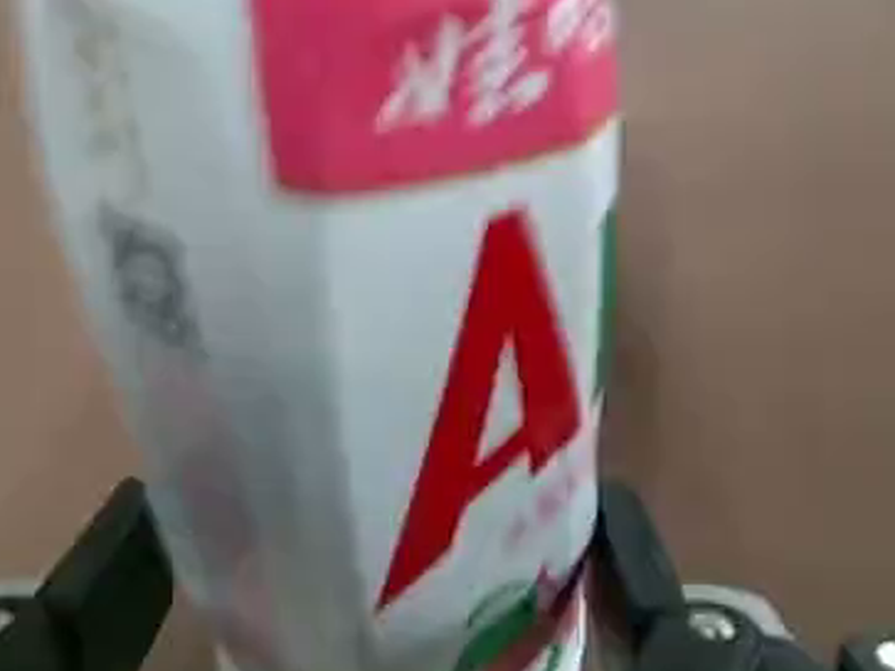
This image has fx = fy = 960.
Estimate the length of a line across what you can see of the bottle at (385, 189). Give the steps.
Physical size ≈ 5.3 cm
Edges: (50, 189), (615, 189)
Apparent size = 615 − 50 = 565 px
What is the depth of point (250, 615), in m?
0.114
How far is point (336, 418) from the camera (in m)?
0.089
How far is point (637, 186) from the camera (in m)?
0.292
